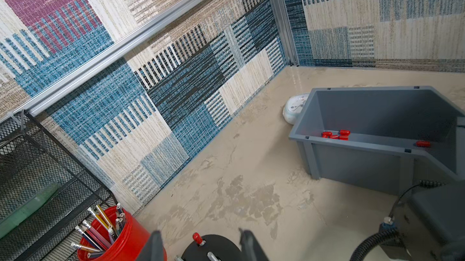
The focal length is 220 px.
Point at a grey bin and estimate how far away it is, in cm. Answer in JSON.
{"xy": [390, 116], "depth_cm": 42.6}
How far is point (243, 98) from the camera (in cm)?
81.1
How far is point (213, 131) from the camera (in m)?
0.762
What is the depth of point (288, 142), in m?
0.566
